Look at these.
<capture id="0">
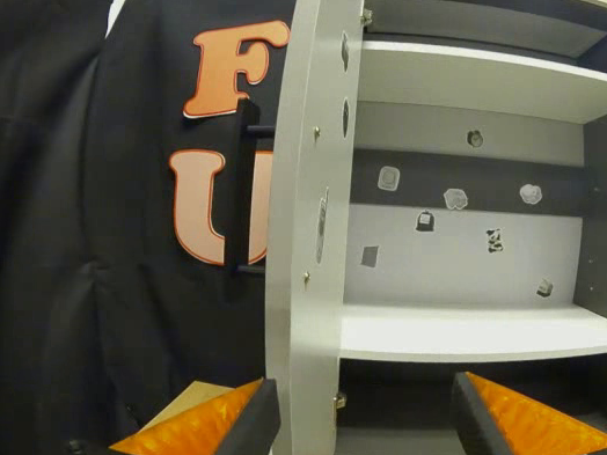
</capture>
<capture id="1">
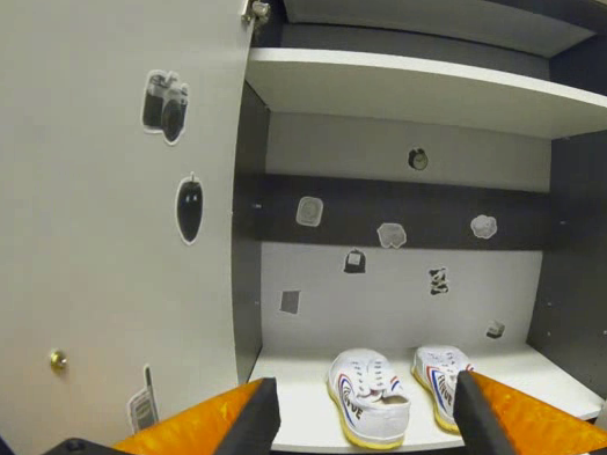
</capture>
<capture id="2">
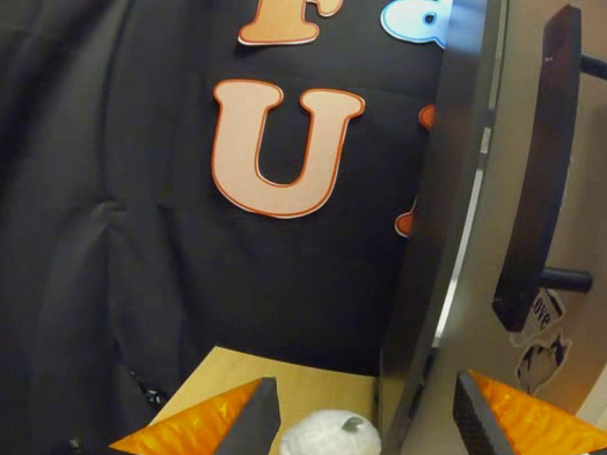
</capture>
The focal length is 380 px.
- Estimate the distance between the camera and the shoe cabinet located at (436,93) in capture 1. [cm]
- 41.7 cm
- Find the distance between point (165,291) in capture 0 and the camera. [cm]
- 97.5 cm
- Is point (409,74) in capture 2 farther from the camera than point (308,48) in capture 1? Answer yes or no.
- Yes
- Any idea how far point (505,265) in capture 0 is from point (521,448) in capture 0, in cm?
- 71.4 cm
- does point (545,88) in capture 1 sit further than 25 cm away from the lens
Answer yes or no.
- Yes
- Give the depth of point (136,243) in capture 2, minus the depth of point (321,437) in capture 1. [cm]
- 42.1 cm
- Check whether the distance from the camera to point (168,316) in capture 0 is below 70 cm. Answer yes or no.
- No
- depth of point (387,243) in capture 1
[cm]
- 61.9 cm
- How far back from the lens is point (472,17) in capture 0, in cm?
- 59.8 cm
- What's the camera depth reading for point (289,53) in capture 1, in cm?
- 36.2 cm
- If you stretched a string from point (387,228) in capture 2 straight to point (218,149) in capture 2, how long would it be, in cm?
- 42.3 cm
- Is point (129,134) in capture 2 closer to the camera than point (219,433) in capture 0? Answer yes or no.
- No
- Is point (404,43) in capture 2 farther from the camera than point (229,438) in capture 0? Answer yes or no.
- Yes
